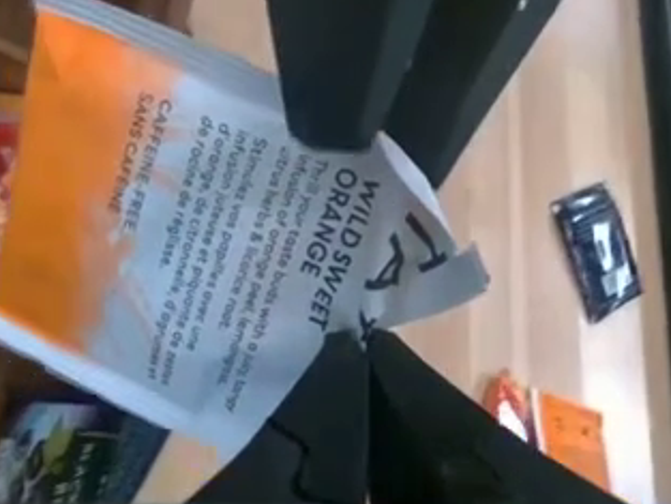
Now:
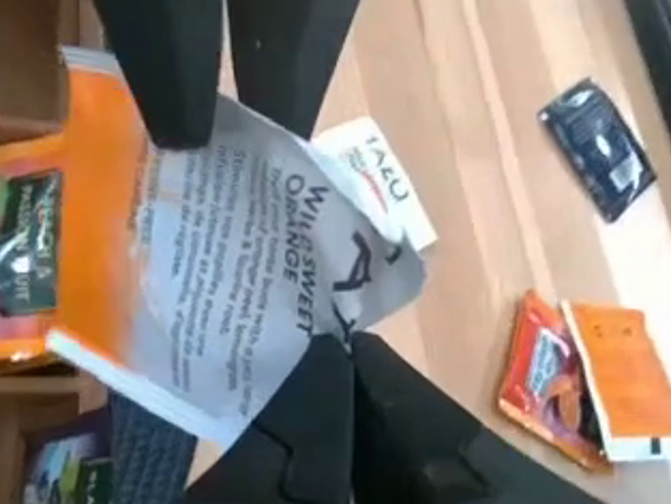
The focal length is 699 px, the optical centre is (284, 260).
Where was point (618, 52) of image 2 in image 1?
[633, 165]
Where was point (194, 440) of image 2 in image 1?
[164, 432]
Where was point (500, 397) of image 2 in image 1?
hidden
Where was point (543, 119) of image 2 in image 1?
[554, 210]
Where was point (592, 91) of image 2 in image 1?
[603, 196]
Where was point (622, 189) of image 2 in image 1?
[609, 295]
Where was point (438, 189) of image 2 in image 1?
hidden
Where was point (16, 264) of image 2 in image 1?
hidden
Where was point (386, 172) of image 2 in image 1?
hidden
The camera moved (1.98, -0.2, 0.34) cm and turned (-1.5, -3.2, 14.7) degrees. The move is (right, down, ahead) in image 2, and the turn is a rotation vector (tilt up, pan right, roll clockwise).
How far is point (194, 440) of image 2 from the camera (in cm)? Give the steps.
Same point in image 1: (164, 432)
Lens distortion: small
Without the rotation = (164, 432) rotated by (1.5, 3.2, -14.7) degrees = (249, 431)
Disparity in x = 249 − 194 = 55 px
Pixels from centre = 249 − 284 = -35 px
Depth = (focal length × move right − pixels from centre × move ahead) / disparity = (699 × 1.98 − (-35) × 0.34) / 55 = (1384.02 − (-11.9)) / 55 = 1395.92 / 55 = 25.4 cm
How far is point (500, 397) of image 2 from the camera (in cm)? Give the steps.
Same point in image 1: hidden, so can't triangulate
Depth by eye ≈ 31.8 cm
